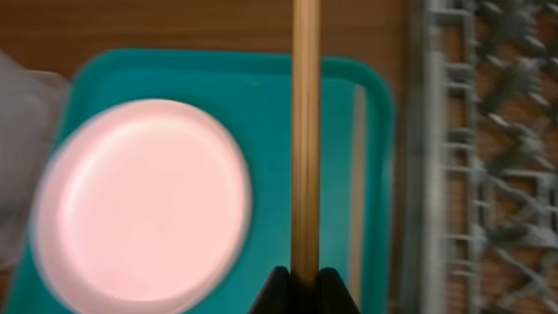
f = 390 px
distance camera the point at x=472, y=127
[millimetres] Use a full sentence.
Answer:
Looking through the camera, the point at x=472, y=127 is about 303 millimetres away.
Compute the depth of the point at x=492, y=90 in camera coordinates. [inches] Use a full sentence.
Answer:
The estimated depth of the point at x=492, y=90 from the camera is 12.0 inches.
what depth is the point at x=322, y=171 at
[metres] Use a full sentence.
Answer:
Seen from the camera, the point at x=322, y=171 lies at a depth of 0.325 metres.
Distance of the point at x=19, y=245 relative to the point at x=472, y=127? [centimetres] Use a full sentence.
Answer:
The point at x=472, y=127 and the point at x=19, y=245 are 40.2 centimetres apart.
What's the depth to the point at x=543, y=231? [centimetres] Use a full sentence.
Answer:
The distance from the camera to the point at x=543, y=231 is 26.8 centimetres.
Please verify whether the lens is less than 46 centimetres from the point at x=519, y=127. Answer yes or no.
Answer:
Yes.
